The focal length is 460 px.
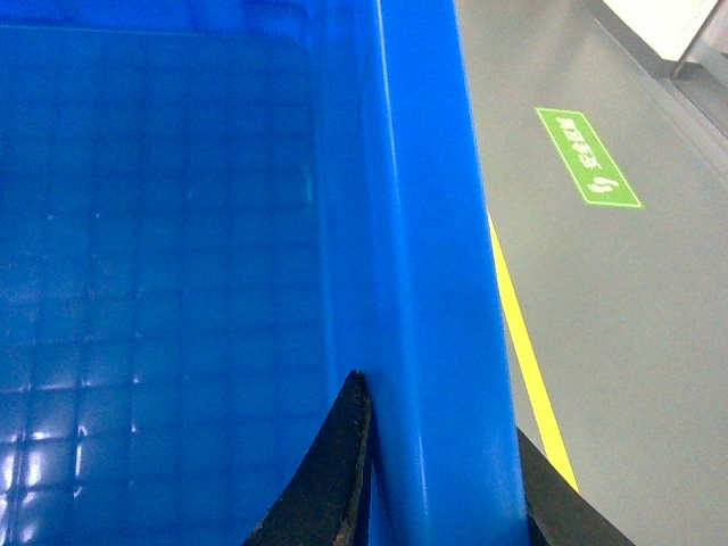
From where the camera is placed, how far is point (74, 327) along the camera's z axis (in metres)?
0.207

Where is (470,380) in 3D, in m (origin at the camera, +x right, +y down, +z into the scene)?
(0.014, 0.014, 0.065)

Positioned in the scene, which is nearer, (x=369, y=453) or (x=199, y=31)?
(x=369, y=453)

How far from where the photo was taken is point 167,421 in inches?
7.88

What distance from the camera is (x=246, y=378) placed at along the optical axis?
20.9 centimetres

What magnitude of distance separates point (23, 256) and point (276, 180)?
0.124 m

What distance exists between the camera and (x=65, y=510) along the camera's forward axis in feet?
0.616

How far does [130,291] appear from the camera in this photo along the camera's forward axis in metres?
0.213

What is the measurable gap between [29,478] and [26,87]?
0.191m

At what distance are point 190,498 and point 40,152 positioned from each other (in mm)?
183

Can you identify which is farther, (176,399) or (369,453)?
(176,399)

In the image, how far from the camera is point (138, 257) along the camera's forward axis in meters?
0.218

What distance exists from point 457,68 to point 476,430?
0.193 feet

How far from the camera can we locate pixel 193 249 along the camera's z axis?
0.222 m

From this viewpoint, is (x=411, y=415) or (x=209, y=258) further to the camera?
(x=209, y=258)

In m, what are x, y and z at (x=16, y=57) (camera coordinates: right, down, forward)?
(-0.186, -0.116, 0.236)

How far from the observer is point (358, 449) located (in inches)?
2.65

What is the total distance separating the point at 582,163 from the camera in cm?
181.5

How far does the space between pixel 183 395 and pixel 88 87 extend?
0.169 metres

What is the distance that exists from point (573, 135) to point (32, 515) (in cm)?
213.8

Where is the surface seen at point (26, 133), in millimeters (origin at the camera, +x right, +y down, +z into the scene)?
(-174, -74, 227)
